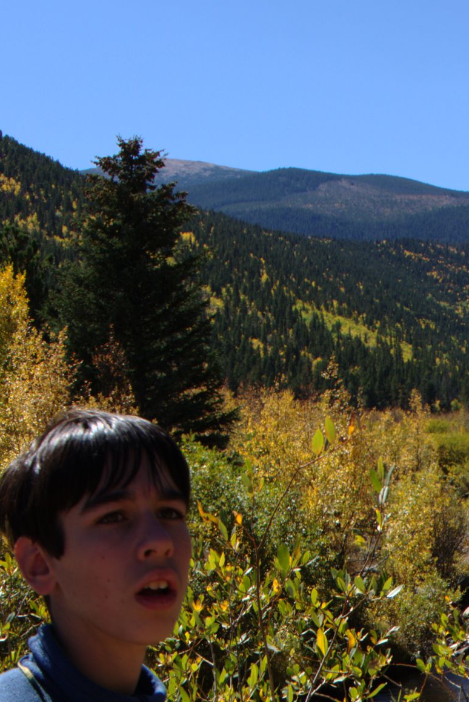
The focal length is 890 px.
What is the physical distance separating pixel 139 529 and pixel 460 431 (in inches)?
2575

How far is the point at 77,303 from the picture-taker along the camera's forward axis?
30.7 meters

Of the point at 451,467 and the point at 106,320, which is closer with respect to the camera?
the point at 106,320

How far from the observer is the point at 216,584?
153 inches

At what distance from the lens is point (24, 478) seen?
1732mm

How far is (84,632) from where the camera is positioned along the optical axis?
1.64 m

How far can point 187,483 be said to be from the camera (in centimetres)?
185

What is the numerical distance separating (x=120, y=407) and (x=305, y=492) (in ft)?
27.2

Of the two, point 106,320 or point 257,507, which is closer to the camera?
point 257,507

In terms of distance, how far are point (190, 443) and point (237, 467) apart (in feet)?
4.76

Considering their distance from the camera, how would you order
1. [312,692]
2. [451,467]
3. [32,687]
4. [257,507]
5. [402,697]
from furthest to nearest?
[451,467]
[257,507]
[402,697]
[312,692]
[32,687]

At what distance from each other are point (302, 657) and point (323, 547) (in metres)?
12.8

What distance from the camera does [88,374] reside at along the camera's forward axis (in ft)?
97.3

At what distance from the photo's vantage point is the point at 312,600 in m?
3.22

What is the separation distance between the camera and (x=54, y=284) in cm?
4973

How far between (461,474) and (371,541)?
49228mm

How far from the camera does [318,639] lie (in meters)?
2.95

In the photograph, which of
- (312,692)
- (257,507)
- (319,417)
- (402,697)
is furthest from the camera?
(319,417)

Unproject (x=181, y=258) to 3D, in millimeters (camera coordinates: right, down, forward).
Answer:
(-1971, -3459, 33352)

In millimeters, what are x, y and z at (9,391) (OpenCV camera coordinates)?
(-5542, 1004, 22358)

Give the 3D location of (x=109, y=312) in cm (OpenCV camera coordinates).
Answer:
(-421, -130, 3030)

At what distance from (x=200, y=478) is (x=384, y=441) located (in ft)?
51.5

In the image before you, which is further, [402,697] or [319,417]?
[319,417]
